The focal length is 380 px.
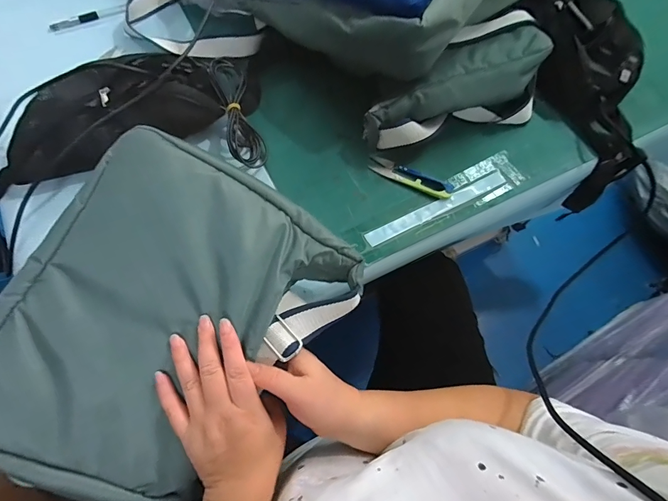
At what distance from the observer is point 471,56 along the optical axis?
0.51 meters

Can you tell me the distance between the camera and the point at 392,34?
433 millimetres

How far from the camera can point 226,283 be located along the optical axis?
357 millimetres

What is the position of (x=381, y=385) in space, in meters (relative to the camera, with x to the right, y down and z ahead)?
(0.079, 0.231, 0.649)

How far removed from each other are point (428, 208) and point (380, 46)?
0.678 ft

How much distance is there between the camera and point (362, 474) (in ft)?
0.92

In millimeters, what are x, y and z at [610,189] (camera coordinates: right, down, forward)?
(913, -201, 1300)

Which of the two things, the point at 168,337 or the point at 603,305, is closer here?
the point at 168,337

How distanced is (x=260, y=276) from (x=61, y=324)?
0.18 metres

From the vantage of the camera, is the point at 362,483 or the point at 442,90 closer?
the point at 362,483

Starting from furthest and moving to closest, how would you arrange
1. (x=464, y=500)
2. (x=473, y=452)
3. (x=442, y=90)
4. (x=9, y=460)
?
(x=442, y=90), (x=9, y=460), (x=473, y=452), (x=464, y=500)

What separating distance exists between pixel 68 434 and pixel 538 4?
783mm

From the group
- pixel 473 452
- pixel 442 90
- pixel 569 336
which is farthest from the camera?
pixel 569 336

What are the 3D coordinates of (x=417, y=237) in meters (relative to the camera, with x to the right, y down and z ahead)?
(0.105, -0.017, 0.488)

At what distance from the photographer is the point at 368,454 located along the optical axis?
0.37 metres

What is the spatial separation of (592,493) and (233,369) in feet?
0.87

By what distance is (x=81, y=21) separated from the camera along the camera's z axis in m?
0.59

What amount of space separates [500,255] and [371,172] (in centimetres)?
89.1

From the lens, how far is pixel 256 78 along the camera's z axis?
0.56 m

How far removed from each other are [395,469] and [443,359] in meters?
0.37

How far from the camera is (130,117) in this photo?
443 mm

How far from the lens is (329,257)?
382 millimetres

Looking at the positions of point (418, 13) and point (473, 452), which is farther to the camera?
point (418, 13)
